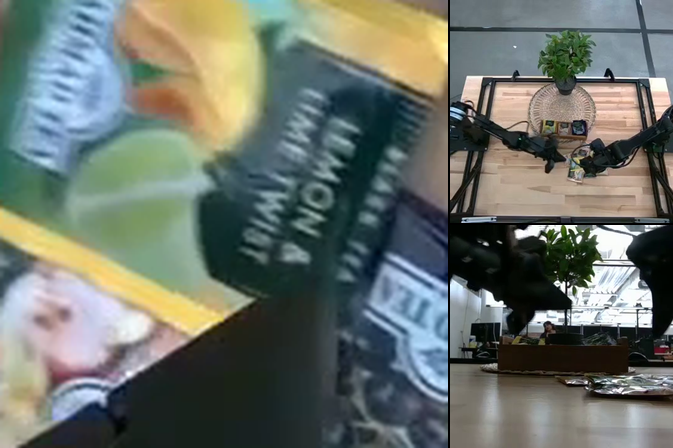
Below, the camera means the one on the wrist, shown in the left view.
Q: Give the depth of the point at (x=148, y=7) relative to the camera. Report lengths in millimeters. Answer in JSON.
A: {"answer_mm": 171}
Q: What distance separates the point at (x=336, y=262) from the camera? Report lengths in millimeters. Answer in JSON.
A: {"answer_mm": 164}
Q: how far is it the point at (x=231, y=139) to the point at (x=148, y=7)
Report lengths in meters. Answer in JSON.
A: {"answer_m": 0.026}
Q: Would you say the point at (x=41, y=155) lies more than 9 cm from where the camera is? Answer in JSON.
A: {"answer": true}
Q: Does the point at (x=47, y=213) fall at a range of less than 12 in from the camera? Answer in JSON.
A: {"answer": true}
